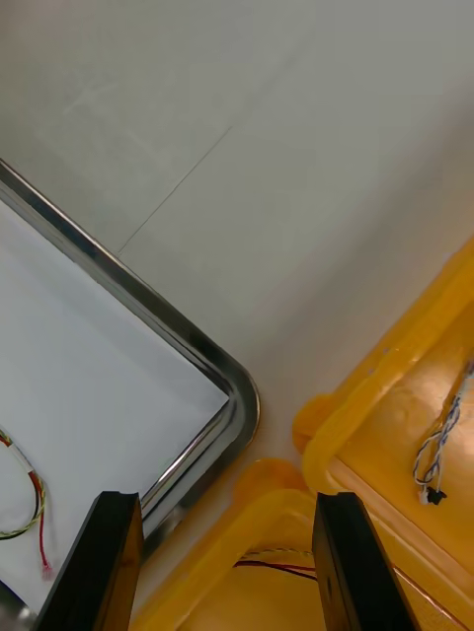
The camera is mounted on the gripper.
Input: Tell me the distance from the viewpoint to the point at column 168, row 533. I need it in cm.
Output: 25 cm
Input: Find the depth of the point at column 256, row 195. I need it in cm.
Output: 28 cm
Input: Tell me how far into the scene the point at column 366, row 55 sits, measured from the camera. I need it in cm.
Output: 28 cm
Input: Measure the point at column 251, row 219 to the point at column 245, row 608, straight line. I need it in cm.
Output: 29 cm
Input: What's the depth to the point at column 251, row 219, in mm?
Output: 280 mm
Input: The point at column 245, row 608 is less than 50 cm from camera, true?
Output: yes
